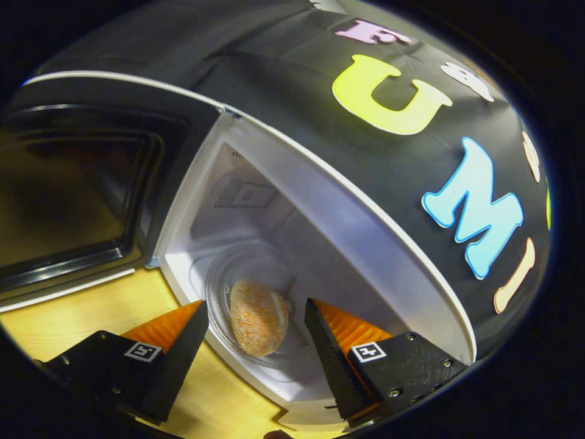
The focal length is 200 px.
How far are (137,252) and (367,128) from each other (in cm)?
59.2

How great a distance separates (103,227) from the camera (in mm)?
121

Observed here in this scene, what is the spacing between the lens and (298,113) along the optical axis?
1.711 feet

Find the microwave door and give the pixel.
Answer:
(67,189)

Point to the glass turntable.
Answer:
(226, 286)

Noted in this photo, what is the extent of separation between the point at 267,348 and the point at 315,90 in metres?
0.709

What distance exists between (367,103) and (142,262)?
65.5 centimetres

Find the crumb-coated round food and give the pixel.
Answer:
[259,316]

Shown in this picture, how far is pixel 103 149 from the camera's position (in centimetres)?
7.5

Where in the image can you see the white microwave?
(329, 201)

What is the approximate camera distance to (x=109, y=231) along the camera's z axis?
0.431 ft

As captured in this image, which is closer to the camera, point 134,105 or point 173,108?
point 134,105

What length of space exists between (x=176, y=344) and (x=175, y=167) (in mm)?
155

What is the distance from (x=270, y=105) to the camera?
21.18 inches

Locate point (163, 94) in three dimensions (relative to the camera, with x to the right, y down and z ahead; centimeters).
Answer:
(-7.6, -9.3, 7.9)

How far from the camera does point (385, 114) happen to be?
42.5cm

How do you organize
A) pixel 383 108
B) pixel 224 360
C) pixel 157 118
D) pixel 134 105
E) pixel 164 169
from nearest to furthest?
1. pixel 134 105
2. pixel 157 118
3. pixel 164 169
4. pixel 224 360
5. pixel 383 108

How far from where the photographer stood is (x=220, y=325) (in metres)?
0.185

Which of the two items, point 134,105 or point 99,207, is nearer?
point 134,105

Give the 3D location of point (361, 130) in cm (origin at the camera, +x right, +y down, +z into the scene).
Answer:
(20.1, -27.7, 47.1)

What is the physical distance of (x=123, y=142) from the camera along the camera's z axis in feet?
0.279
